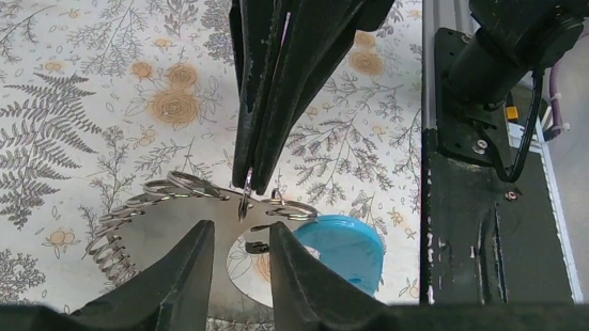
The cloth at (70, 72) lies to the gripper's left.
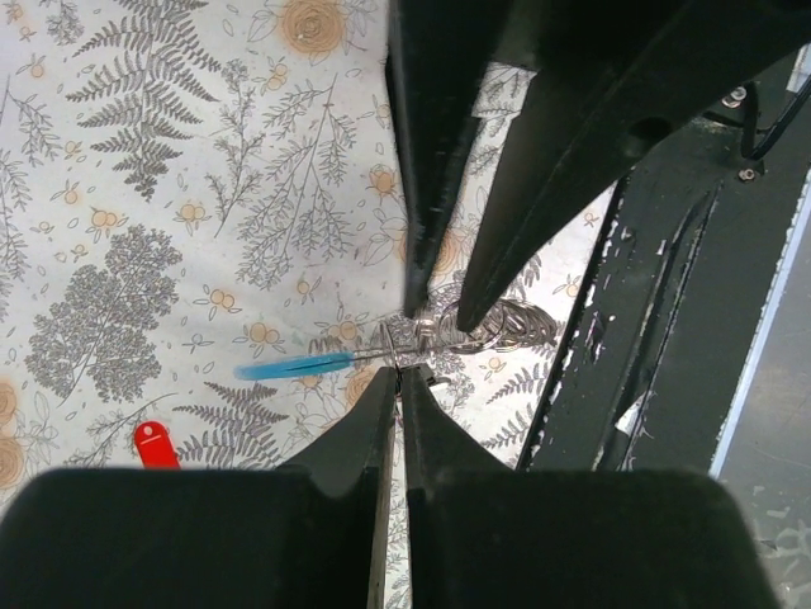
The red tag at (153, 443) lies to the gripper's left.
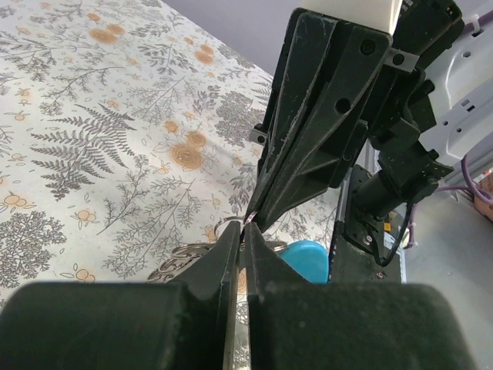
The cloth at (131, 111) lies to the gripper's left.
